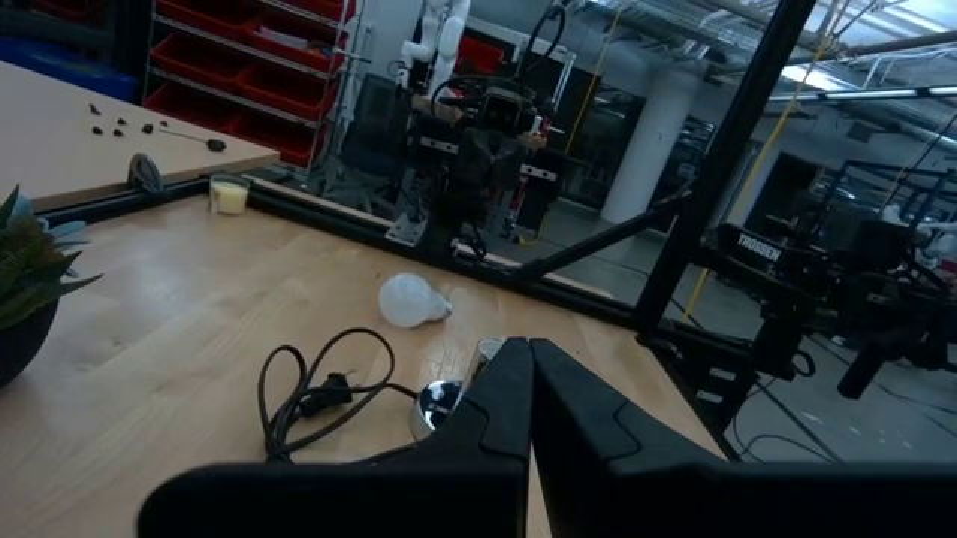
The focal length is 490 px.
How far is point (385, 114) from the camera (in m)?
3.54
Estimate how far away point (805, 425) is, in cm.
242.4
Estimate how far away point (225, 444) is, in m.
0.31
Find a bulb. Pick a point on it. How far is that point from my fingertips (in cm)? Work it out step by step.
Where the fingertips would meet: pixel (527, 357), depth: about 11.0 cm
Bulb: pixel (413, 305), depth: about 52.9 cm
Ahead = object depth - fingertip depth = 52.9 - 11.0 = 41.9 cm
Right of the fingertips: about -8.5 cm
Down from the fingertips: about 1.6 cm
Straight-line distance = sqrt(ahead^2 + right^2 + down^2) = sqrt(41.9^2 + (-8.5)^2 + 1.6^2) = 42.8 cm
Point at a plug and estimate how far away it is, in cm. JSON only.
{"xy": [334, 395], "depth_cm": 36.6}
